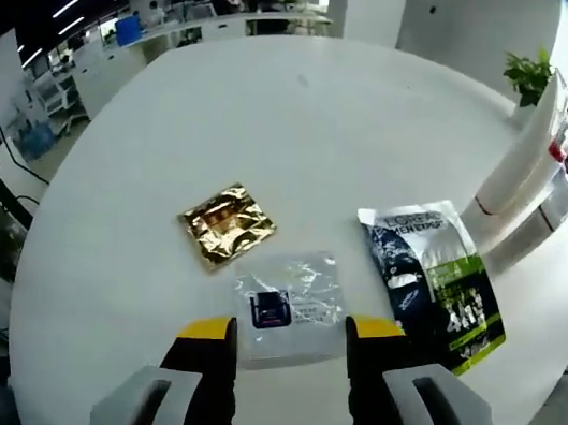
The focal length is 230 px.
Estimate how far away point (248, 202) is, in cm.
18.7
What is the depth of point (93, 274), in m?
0.143
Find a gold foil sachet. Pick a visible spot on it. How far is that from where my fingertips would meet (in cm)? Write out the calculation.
Where the fingertips would meet: at (280, 308), depth ≈ 12.4 cm
Gold foil sachet: at (227, 224), depth ≈ 17.5 cm
Forward = object depth - fingertip depth = 17.5 - 12.4 = 5.1 cm
Right of the fingertips ≈ -4.3 cm
Down from the fingertips ≈ -4.8 cm
Distance = √(forward² + right² + down²) = √(5.1² + (-4.3)² + (-4.8)²) = 8.2 cm
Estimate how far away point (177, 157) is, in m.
0.223
